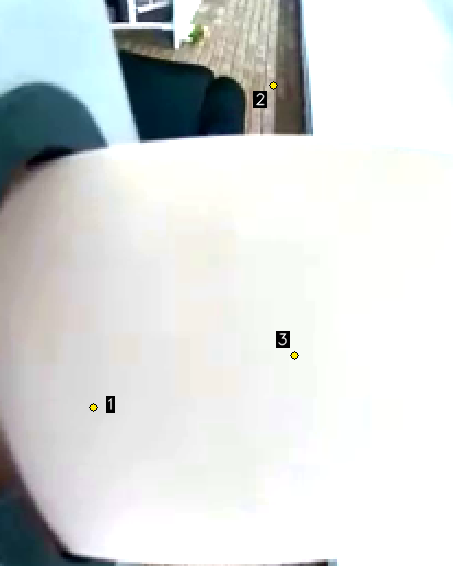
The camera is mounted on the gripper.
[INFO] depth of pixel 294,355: 5.7 cm
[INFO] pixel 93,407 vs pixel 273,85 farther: pixel 273,85
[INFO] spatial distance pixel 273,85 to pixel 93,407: 185.0 cm
